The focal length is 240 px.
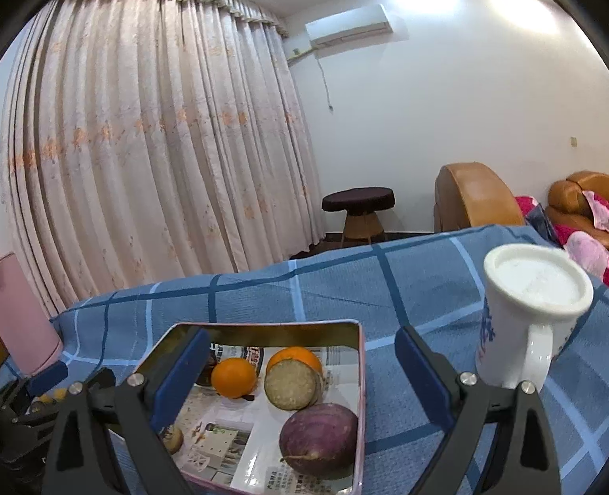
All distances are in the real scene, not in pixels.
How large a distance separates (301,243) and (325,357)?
2.084 m

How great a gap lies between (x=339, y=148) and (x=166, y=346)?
7.918 ft

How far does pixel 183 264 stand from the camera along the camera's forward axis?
123.2 centimetres

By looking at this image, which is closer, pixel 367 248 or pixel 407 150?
pixel 367 248

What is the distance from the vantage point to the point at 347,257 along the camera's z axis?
28.1 cm

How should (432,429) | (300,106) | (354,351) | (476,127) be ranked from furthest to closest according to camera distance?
(300,106) → (476,127) → (354,351) → (432,429)

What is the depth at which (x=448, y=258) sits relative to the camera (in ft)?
0.819

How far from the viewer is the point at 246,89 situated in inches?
62.01

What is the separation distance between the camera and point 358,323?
0.609 feet

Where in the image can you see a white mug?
(533,304)

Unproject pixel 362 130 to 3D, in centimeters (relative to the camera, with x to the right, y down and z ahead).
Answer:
(56.9, -114.4, 212.9)

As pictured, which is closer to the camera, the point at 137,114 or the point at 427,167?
the point at 137,114

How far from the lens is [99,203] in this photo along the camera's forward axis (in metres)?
0.792

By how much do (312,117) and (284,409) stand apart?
2568 mm

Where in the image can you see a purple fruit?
[318,432]

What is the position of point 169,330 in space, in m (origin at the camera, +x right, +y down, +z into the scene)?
(-0.145, 0.087, 0.220)

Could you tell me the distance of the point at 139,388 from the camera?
5.7 centimetres

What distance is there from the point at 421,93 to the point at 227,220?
202.3 cm

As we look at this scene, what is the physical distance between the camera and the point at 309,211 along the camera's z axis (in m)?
2.348
